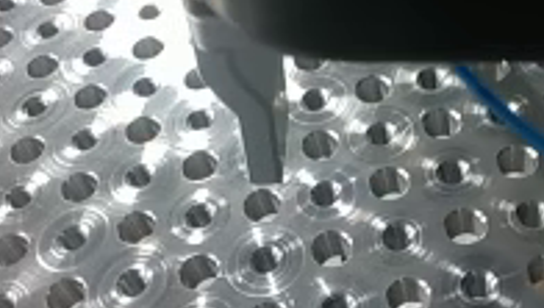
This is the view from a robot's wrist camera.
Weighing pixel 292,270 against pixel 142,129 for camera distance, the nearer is pixel 292,270.
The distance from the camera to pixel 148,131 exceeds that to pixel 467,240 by 3.4 cm.
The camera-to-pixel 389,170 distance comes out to 18.6 cm.
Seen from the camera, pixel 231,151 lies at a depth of 19.9 cm.
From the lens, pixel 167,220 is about 19.1 cm away.
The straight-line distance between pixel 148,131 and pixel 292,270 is 5.7 cm.
